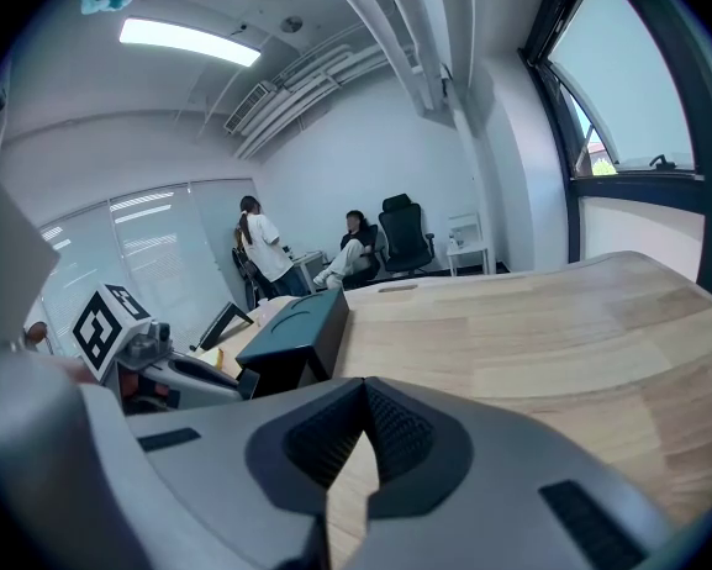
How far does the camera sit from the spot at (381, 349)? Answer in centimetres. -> about 29.1 centimetres
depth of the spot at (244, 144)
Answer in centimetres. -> about 224.1 centimetres
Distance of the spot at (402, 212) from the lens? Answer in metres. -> about 2.105 metres
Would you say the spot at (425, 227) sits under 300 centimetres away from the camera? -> yes
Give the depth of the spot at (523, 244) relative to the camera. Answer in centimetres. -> about 109.2 centimetres
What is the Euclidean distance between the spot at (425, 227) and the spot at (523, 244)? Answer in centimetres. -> about 124.3 centimetres
